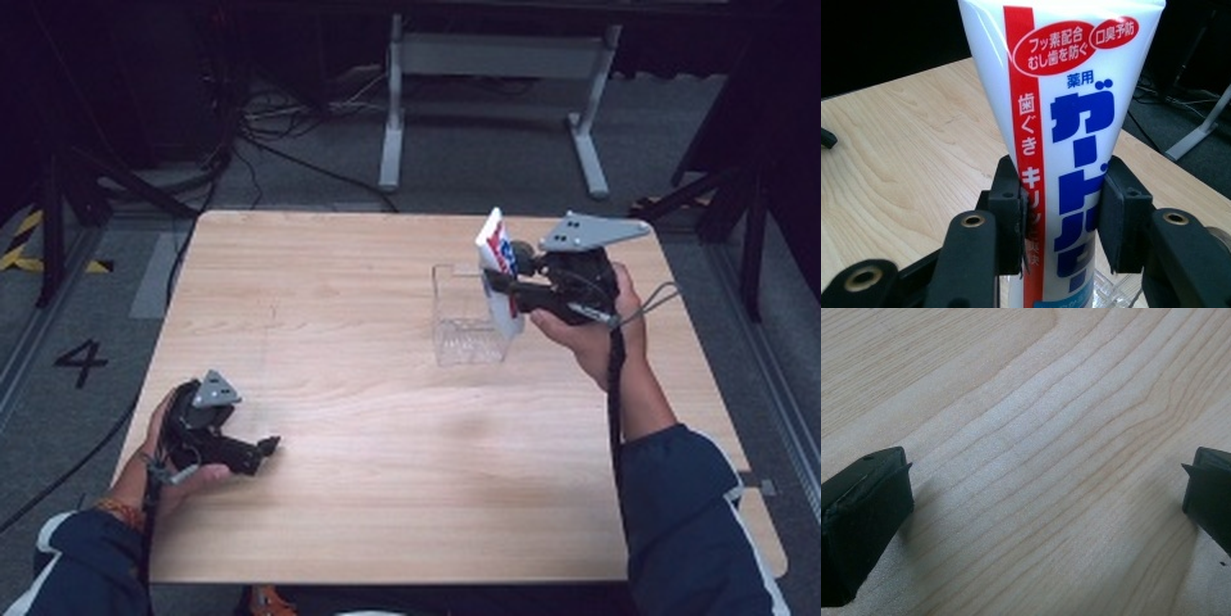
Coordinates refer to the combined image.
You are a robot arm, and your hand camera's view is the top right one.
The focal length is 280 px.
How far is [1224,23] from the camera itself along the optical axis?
154.3cm

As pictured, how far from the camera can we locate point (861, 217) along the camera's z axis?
32.4cm

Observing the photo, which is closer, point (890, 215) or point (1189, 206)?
point (890, 215)

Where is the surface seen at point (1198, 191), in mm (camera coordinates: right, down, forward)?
(251, 55, 394)

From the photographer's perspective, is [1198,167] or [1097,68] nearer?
[1097,68]

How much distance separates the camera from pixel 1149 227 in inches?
2.78

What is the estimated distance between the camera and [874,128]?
1.396ft

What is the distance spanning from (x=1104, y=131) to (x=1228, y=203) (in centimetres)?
41.3

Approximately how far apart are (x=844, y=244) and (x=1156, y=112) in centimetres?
174.8

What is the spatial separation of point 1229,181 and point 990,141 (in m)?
1.407

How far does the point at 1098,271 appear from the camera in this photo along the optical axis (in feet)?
0.983

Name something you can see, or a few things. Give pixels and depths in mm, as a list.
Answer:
- toothpaste tube (1066,116): 73 mm

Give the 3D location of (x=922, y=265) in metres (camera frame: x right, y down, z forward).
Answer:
(-0.024, 0.026, 0.066)

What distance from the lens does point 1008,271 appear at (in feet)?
0.259

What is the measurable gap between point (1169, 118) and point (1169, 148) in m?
0.279

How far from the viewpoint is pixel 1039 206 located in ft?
0.275

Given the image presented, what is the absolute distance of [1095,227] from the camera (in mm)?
93

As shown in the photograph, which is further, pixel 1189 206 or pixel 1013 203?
pixel 1189 206
